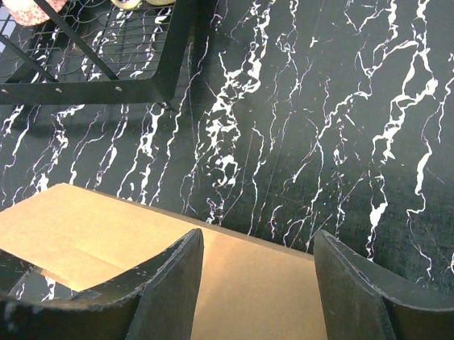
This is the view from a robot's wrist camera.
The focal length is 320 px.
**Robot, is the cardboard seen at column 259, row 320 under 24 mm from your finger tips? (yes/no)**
no

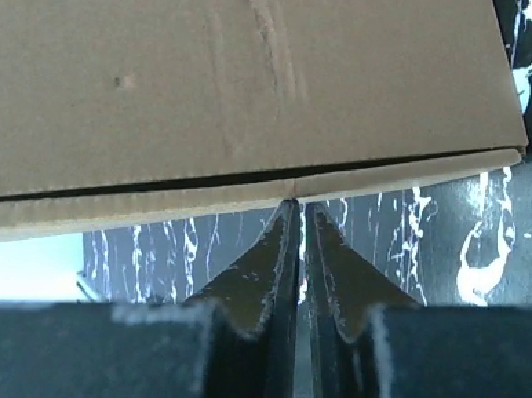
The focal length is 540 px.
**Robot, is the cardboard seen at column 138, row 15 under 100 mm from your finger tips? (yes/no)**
yes

